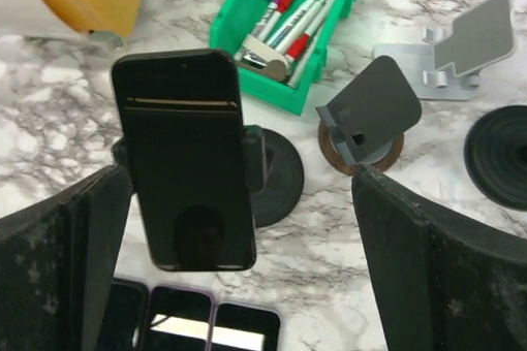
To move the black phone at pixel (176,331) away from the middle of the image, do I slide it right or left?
Left.
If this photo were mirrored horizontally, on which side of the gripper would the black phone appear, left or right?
Right.
